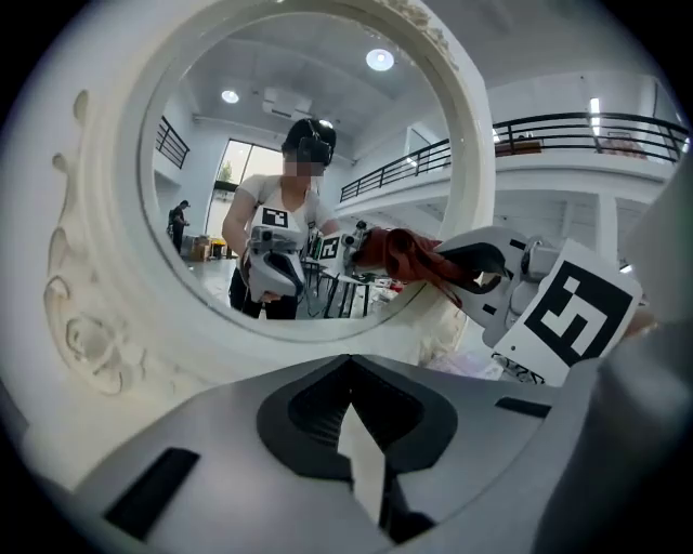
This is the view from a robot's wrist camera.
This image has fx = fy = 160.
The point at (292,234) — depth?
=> The z-distance from the camera to the point at (292,234) is 29.5 cm.
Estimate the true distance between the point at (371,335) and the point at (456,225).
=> Measured in 3D, the distance from the point at (371,335) to the point at (456,225) is 23.8 cm.
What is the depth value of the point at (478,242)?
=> The point at (478,242) lies at roughly 13.9 cm from the camera.
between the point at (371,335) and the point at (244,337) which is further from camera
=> For the point at (371,335) versus the point at (244,337), the deeper object is the point at (371,335).
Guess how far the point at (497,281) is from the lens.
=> The camera is separated from the point at (497,281) by 12.4 cm.
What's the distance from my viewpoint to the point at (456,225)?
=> In camera coordinates, the point at (456,225) has a depth of 25.5 cm.
